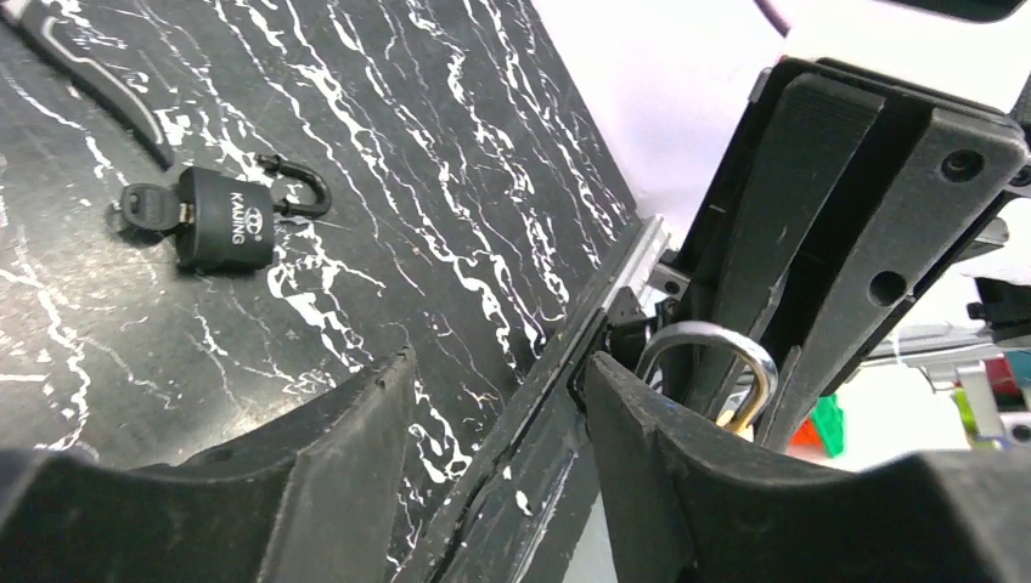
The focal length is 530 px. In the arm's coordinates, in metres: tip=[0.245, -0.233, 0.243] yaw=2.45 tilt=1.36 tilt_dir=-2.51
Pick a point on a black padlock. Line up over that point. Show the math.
Black padlock: pixel (225, 222)
Spot straight below the gripper: (197, 426)
Offset right in the image: about -0.017 m (measured parallel to the ground, though from here the point appears right of the landing spot)
Offset up in the image: about 0.112 m
Image right, in the arm's axes = (cos(yaw), sin(yaw)) = (cos(2.45), sin(2.45)) = (-0.770, 0.638)
Image up, in the arm's axes = (-sin(yaw), cos(yaw)) = (-0.638, -0.770)
Move = offset right * image right + offset up * image up = -0.017 * (-0.770, 0.638) + 0.112 * (-0.638, -0.770) = (-0.058, -0.097) m
New position = tip + move = (0.245, -0.233) + (-0.058, -0.097) = (0.187, -0.330) m
Length of the move = sqrt((-0.058)^2 + (-0.097)^2) = 0.113 m
Already lined up (within 0.02 m)? 0.113 >= 0.02, so no
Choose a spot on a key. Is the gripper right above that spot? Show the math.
Key: pixel (137, 207)
Spot straight below the gripper: (197, 426)
Offset right in the image: about -0.058 m
Offset up in the image: about 0.109 m
Image right, in the arm's axes = (cos(yaw), sin(yaw)) = (cos(2.45), sin(2.45)) = (-0.770, 0.638)
Image up, in the arm's axes = (-sin(yaw), cos(yaw)) = (-0.638, -0.770)
Move = offset right * image right + offset up * image up = -0.058 * (-0.770, 0.638) + 0.109 * (-0.638, -0.770) = (-0.025, -0.121) m
New position = tip + move = (0.245, -0.233) + (-0.025, -0.121) = (0.220, -0.354) m
Length of the move = sqrt((-0.025)^2 + (-0.121)^2) = 0.124 m
Lined up (within 0.02 m)? 0.124 >= 0.02, so no
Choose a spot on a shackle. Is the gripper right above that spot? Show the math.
Shackle: pixel (708, 346)
Spot straight below the gripper: (197, 426)
Offset right in the image: about 0.036 m
Offset up in the image: about 0.002 m
Image right, in the arm's axes = (cos(yaw), sin(yaw)) = (cos(2.45), sin(2.45)) = (-0.770, 0.638)
Image up, in the arm's axes = (-sin(yaw), cos(yaw)) = (-0.638, -0.770)
Move = offset right * image right + offset up * image up = 0.036 * (-0.770, 0.638) + 0.002 * (-0.638, -0.770) = (-0.029, 0.021) m
New position = tip + move = (0.245, -0.233) + (-0.029, 0.021) = (0.216, -0.212) m
Length of the move = sqrt((-0.029)^2 + 0.021^2) = 0.036 m
Lined up (within 0.02 m)? 0.036 >= 0.02, so no
